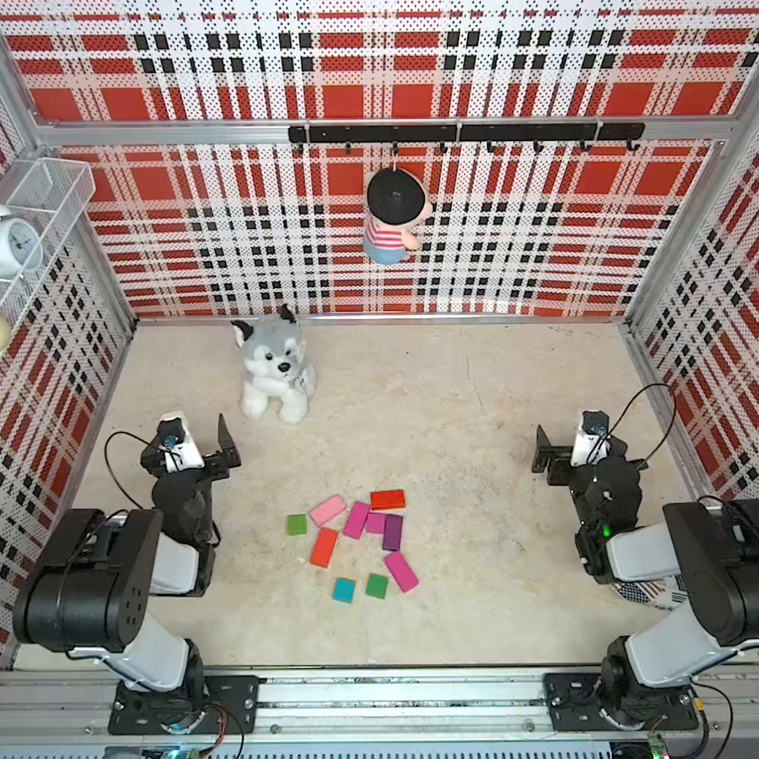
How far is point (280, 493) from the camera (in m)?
0.970
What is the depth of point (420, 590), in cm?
85.2
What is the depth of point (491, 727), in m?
0.744
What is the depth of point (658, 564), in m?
0.598
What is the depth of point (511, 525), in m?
0.933
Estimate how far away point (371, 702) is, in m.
0.763
